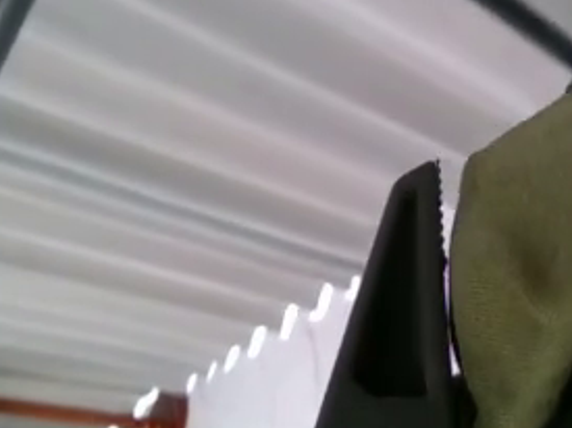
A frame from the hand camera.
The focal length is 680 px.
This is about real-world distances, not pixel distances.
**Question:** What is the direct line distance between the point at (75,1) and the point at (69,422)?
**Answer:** 196.9 cm.

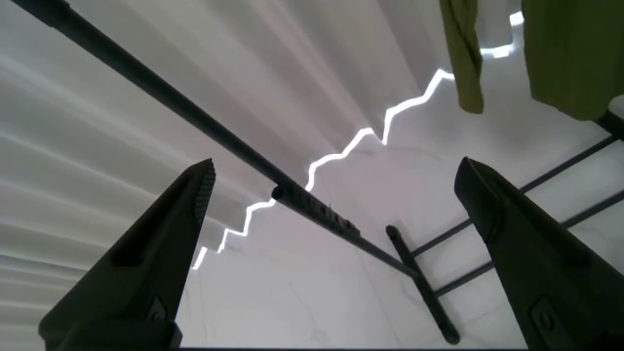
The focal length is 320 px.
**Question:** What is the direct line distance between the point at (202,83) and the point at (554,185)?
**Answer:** 110.4 cm.

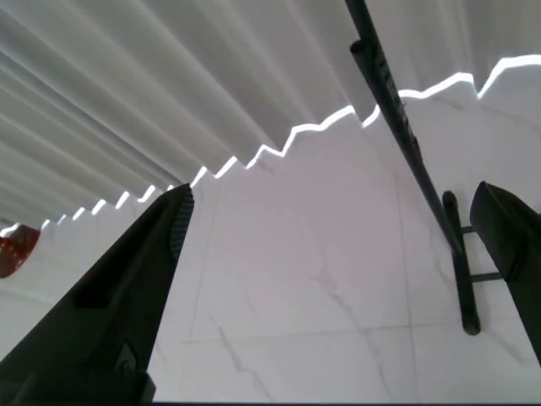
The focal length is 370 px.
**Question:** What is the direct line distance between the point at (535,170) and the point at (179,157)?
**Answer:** 134.6 cm.

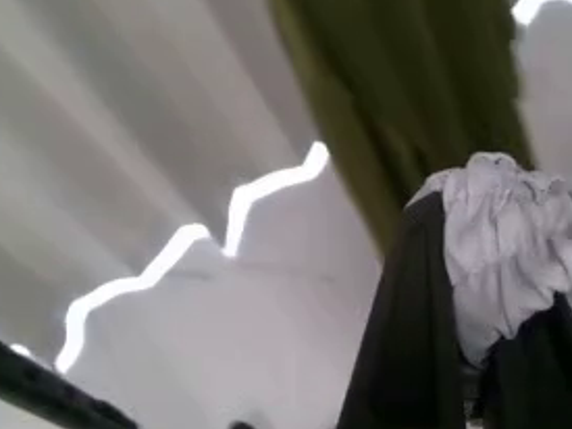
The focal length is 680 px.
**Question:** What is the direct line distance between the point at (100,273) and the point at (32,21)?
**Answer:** 53.4 cm.

